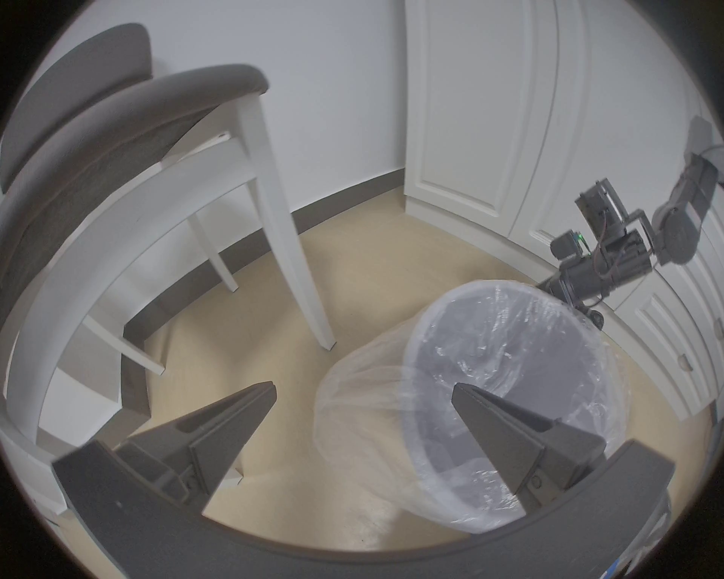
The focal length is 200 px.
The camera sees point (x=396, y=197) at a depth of 863 millimetres.
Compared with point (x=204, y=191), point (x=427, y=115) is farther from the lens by 324 millimetres.
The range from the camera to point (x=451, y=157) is 472 millimetres.
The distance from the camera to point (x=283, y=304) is 497 millimetres.
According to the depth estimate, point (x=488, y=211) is 490 millimetres from the camera.
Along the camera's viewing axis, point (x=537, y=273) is 469 millimetres out.
